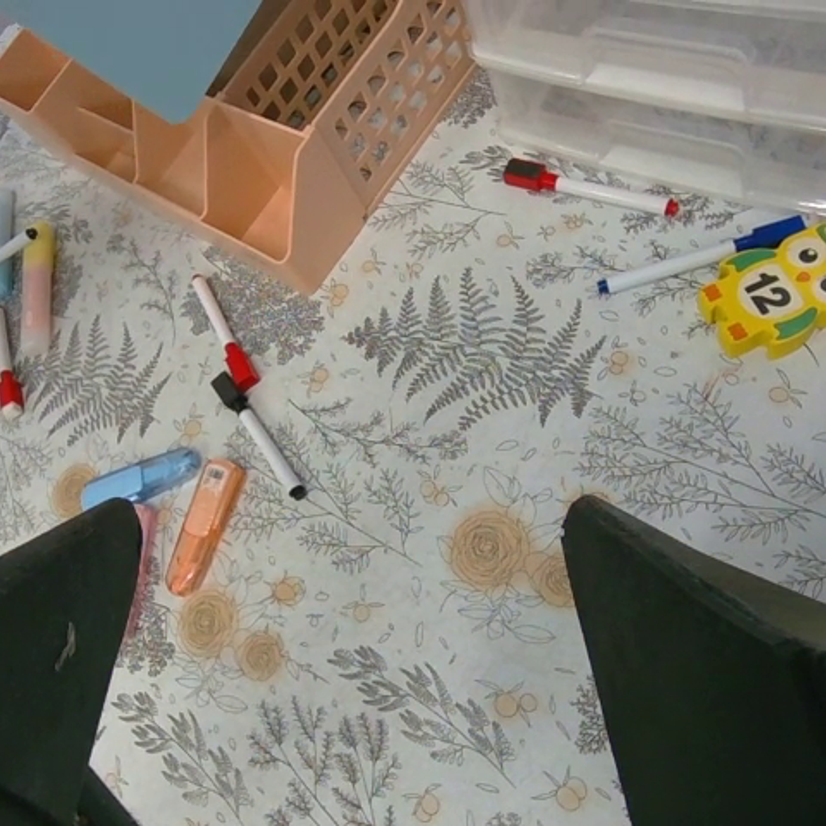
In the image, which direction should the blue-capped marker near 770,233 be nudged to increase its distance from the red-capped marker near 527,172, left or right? right
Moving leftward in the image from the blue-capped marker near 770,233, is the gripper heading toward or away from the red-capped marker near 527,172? toward
